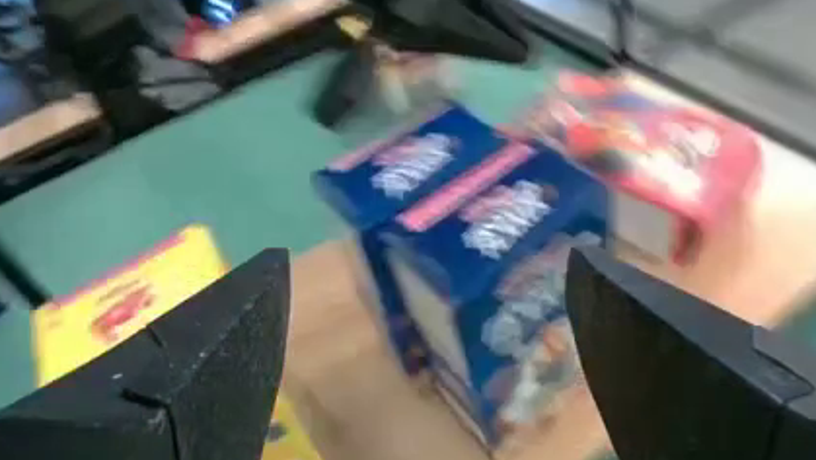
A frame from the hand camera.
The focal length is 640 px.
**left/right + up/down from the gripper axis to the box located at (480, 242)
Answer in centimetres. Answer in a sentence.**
The in-plane displacement from the gripper axis to the box located at (480, 242) amounts to 2.0 cm to the right and 3.9 cm down.

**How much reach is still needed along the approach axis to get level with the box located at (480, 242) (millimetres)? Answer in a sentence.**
In the gripper's forward direction, the gap from the tips to the box located at (480, 242) measures 91 mm.

